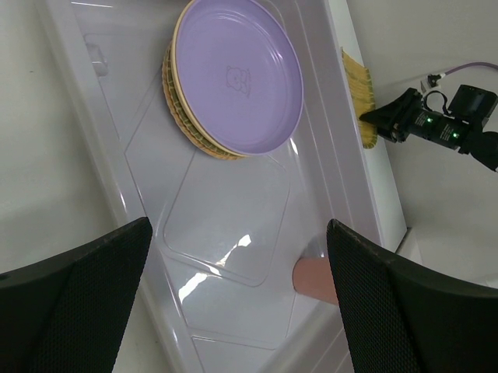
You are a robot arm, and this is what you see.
> I need to know which of the lavender plate seen at <239, 70> and the round yellow woven plate seen at <182, 99> is closer to the gripper fingertips.
The round yellow woven plate
